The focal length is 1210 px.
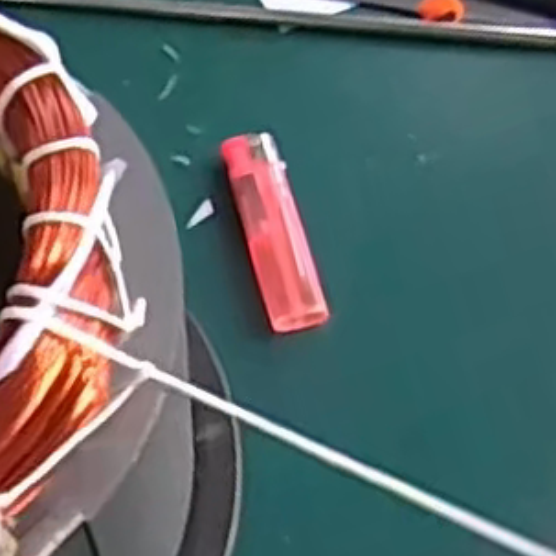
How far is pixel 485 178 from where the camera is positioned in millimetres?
447

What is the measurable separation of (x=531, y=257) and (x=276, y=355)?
10.2cm

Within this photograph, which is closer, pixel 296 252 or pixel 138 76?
pixel 296 252

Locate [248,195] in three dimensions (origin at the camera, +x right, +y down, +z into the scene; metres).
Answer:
(-0.010, -0.030, 0.430)

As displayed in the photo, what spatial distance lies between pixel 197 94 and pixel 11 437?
269 mm

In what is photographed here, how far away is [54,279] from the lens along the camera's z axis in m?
0.22

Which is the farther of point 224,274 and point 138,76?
point 138,76

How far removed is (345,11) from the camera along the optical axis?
486 mm

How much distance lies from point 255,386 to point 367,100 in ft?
0.44

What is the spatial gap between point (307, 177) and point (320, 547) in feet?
0.46

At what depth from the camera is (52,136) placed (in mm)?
233

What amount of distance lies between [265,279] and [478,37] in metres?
0.15

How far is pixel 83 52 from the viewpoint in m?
0.47

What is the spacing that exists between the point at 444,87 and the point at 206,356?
0.15 metres

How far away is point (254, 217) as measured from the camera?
1.397 feet

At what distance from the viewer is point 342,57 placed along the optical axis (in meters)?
0.47

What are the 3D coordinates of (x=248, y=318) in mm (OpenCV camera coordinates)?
(-10, 14, 409)

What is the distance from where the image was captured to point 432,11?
481 millimetres

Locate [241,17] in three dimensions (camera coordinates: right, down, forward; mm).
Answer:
(-15, -106, 484)

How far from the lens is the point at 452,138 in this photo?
455 millimetres
